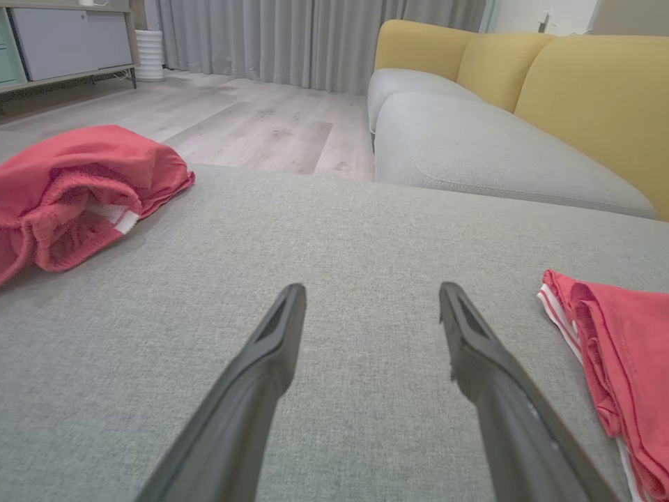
estimated depth of point (364, 408): 18.5 centimeters
point (57, 211) distance to camera: 25.3 centimeters
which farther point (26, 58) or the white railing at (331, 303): not in view
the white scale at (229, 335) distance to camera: white scale not visible
